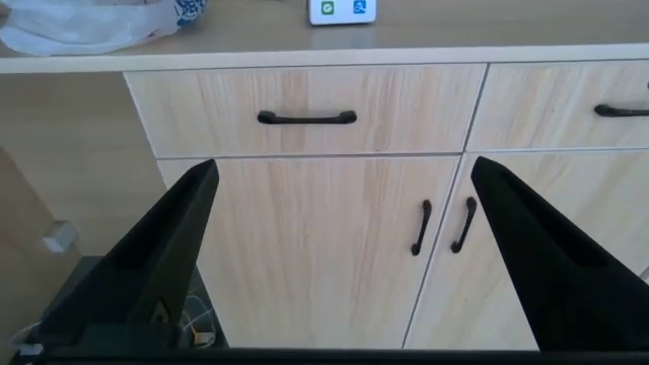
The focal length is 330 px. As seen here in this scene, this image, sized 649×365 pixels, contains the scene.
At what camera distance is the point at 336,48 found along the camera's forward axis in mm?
376

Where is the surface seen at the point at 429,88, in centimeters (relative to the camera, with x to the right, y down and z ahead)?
(12.6, -11.7, 40.2)

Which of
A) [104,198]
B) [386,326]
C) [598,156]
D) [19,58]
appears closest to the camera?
[19,58]

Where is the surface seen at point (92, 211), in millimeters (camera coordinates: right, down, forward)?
(-772, 86, 1099)

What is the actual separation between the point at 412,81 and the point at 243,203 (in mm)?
291

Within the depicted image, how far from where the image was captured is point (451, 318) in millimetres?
779

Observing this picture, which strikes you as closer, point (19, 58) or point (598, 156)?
point (19, 58)

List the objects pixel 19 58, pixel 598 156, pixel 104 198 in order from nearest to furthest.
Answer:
pixel 19 58 → pixel 598 156 → pixel 104 198

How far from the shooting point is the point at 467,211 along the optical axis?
55.2 cm

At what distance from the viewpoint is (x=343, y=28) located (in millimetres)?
429

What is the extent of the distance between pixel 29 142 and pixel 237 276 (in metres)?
0.776

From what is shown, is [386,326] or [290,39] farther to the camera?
[386,326]

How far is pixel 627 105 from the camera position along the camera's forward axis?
1.440 feet

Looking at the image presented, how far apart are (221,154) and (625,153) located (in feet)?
1.954

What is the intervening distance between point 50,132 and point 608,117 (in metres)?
1.216

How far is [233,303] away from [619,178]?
722mm

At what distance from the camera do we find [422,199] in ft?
1.723

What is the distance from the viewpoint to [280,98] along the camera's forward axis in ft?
1.299

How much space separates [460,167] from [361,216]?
16.7 centimetres

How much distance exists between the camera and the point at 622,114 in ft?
1.408

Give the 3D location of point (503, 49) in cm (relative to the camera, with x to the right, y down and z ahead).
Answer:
(20.4, -15.6, 37.9)

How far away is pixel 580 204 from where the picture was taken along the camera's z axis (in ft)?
1.875
